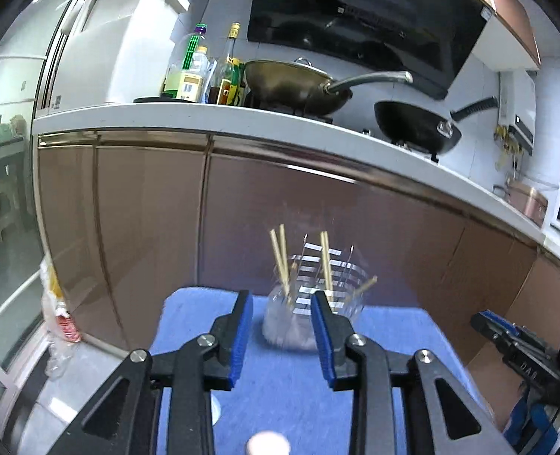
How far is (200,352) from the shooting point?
0.226 ft

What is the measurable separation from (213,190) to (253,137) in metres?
0.113

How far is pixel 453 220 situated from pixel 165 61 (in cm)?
80.6

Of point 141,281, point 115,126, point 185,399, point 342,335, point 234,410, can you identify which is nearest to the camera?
point 185,399

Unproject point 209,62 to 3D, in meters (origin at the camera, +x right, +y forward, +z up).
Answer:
(-0.200, 0.503, 0.468)

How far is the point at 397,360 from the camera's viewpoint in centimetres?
6.7

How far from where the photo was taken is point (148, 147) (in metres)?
0.343

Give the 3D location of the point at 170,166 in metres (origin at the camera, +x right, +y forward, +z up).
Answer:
(-0.191, 0.358, 0.108)

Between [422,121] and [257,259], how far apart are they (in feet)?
1.886

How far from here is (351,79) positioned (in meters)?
0.411

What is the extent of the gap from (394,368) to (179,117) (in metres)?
0.403

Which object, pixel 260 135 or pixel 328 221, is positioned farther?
pixel 328 221

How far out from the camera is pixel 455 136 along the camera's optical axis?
0.496 m

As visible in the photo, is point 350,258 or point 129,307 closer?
point 350,258

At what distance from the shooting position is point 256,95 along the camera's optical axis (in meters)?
0.578

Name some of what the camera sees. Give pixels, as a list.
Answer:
- clear holder (308, 313)

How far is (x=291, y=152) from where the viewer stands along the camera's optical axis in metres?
0.353

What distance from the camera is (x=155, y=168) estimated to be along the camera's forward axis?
0.358 metres
